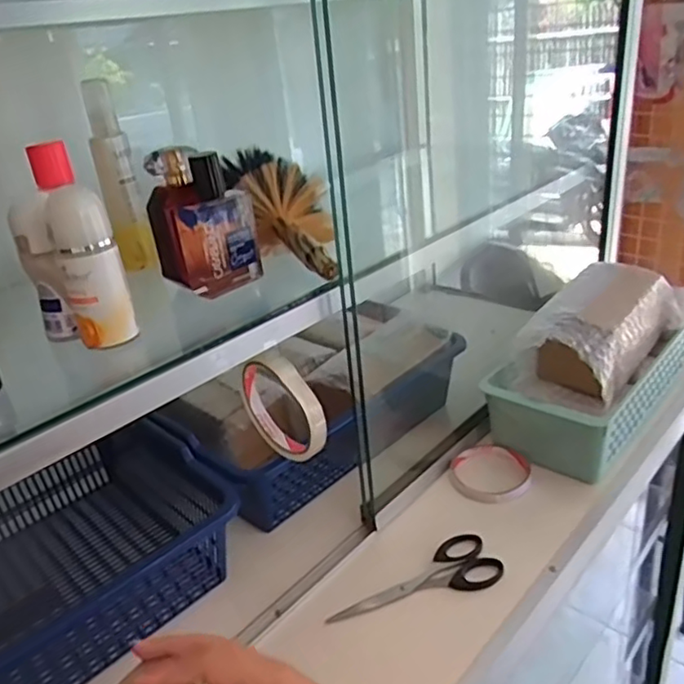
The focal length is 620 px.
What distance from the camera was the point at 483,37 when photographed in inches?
70.06

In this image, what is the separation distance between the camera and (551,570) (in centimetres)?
53.4

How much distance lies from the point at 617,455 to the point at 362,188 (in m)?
0.64

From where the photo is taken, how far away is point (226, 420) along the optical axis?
64.9cm

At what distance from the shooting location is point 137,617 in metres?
0.54

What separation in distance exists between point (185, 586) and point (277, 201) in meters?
0.36

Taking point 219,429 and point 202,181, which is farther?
point 219,429

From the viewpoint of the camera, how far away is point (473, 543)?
564 mm

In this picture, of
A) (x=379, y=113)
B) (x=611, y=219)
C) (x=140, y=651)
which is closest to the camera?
(x=140, y=651)

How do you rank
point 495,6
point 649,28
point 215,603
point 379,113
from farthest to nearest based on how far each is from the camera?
point 495,6 → point 649,28 → point 379,113 → point 215,603

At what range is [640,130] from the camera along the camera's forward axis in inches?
58.66

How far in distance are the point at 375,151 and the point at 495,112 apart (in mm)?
913

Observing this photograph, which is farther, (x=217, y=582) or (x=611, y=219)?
(x=611, y=219)

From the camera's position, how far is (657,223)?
1.49 m

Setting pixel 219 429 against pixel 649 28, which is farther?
pixel 649 28

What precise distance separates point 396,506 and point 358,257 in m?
0.62

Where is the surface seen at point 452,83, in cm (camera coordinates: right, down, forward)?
(28.7, -67.0, 162.1)

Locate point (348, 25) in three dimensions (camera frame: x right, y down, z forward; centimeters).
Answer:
(0.9, -46.8, 92.5)

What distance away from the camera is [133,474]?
2.280 ft

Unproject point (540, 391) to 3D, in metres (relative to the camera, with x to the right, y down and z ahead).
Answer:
(0.204, 0.051, 0.642)

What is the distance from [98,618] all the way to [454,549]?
31.6 cm

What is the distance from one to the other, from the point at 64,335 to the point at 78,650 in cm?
26.7

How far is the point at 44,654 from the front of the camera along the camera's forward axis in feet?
1.69
